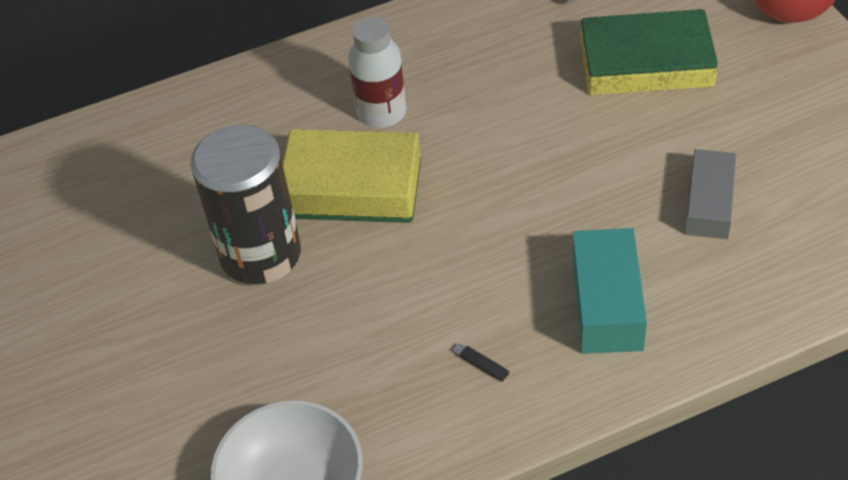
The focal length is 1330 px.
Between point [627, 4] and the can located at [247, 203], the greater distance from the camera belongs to point [627, 4].
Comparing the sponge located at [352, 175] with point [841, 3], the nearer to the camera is the sponge located at [352, 175].
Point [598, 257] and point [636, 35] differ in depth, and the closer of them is point [598, 257].
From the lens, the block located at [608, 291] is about ninety-eight centimetres away.
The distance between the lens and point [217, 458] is ninety-two centimetres.
